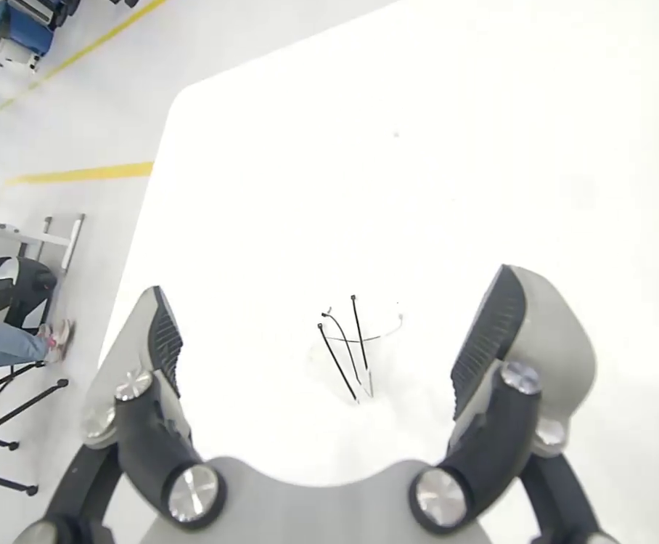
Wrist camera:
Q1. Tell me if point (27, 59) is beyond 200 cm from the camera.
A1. Yep

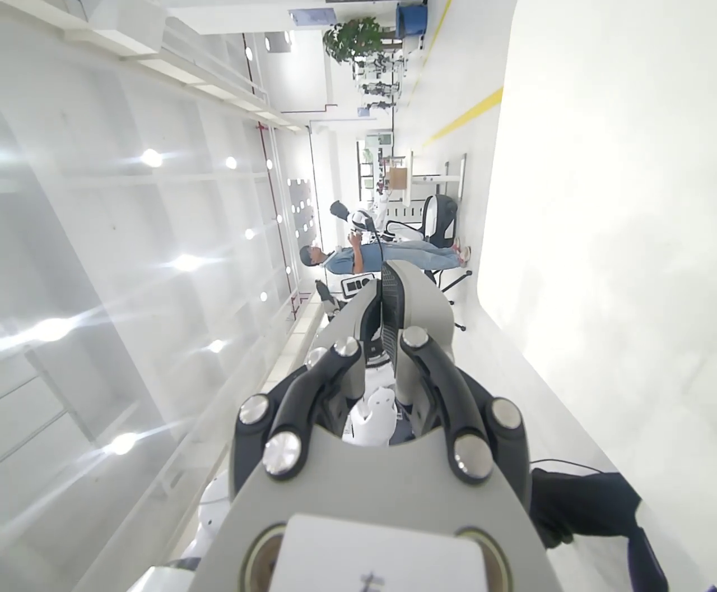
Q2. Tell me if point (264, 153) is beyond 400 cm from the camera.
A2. Yep

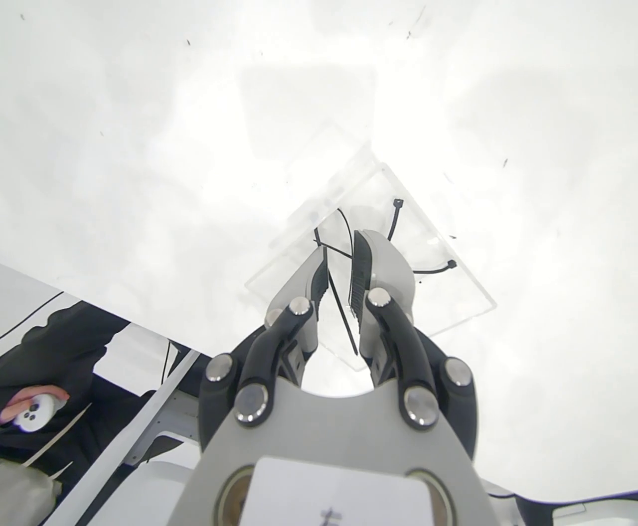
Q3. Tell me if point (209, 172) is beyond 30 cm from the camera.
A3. Nope

